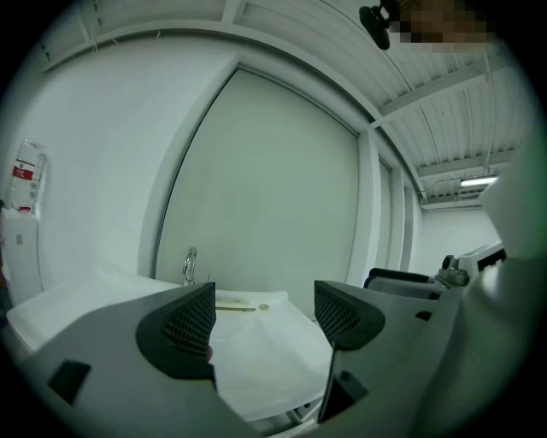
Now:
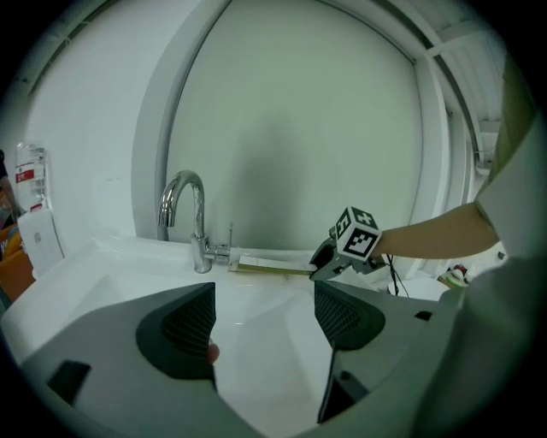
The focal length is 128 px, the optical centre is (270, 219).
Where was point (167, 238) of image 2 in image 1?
[153, 277]
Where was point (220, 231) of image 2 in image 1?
[196, 276]
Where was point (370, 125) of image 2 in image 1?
[307, 202]
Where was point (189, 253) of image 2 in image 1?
hidden
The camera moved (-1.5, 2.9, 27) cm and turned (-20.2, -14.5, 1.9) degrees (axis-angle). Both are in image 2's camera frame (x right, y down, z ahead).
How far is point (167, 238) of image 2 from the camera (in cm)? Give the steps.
Match in image 1: (153, 277)
Lens distortion: too large to triangulate
Estimated depth ~ 47.2 cm
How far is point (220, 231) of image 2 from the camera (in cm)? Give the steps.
Match in image 1: (196, 276)
Lens distortion: too large to triangulate
Estimated depth ~ 50.5 cm
